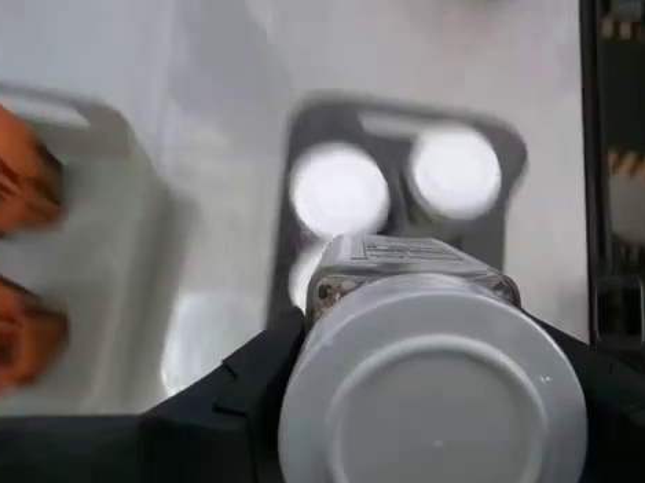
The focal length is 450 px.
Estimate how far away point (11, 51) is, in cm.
31.0
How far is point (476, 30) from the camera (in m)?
0.370
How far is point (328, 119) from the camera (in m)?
0.253
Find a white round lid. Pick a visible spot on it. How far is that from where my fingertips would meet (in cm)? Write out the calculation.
Where the fingertips would meet: pixel (400, 330), depth ~ 11.0 cm
White round lid: pixel (432, 408), depth ~ 6.6 cm
Forward = object depth - fingertip depth = 6.6 - 11.0 = -4.4 cm
Right of the fingertips ~ 0.1 cm
Down from the fingertips ~ 0.4 cm
Distance = sqrt(forward**2 + right**2 + down**2) = sqrt((-4.4)**2 + 0.1**2 + 0.4**2) = 4.4 cm
